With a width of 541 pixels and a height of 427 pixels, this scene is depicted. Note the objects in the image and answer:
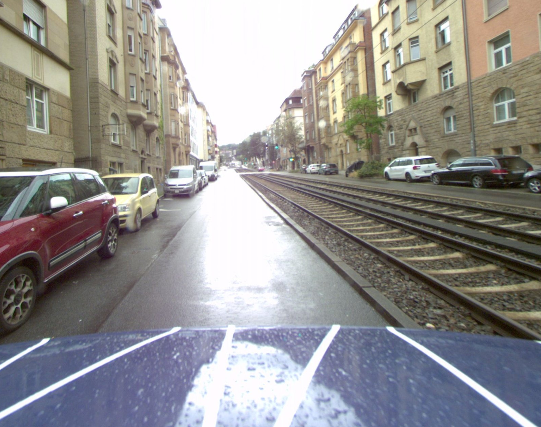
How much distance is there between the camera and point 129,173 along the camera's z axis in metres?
19.2

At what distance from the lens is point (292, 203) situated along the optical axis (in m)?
14.2

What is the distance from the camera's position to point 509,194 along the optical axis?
14.2 metres

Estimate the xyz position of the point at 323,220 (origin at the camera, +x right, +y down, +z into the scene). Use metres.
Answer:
(1.54, 0.16, 9.97)

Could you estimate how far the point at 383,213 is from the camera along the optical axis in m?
9.98

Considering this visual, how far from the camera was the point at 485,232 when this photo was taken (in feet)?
23.9

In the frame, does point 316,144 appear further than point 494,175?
Yes

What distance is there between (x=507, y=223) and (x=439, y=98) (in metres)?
19.7

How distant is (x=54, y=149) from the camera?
10708mm

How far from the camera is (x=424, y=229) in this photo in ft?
25.5

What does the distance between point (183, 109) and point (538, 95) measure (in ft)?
126

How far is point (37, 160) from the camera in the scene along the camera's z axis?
9763 mm

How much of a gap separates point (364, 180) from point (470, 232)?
1906 centimetres

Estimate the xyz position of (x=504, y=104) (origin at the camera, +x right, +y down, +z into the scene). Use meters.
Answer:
(13.67, -6.64, 19.64)

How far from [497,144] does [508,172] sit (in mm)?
6969

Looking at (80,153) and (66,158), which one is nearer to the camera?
(66,158)

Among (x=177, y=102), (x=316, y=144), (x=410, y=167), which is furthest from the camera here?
(x=316, y=144)

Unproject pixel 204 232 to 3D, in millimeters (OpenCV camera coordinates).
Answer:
(-1834, 470, 8255)

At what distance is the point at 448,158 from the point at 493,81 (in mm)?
6706

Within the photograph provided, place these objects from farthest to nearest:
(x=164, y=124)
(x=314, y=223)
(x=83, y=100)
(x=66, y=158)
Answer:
(x=164, y=124) > (x=83, y=100) > (x=66, y=158) > (x=314, y=223)

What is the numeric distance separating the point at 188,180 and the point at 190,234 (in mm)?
10012

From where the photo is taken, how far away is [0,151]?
25.7 ft
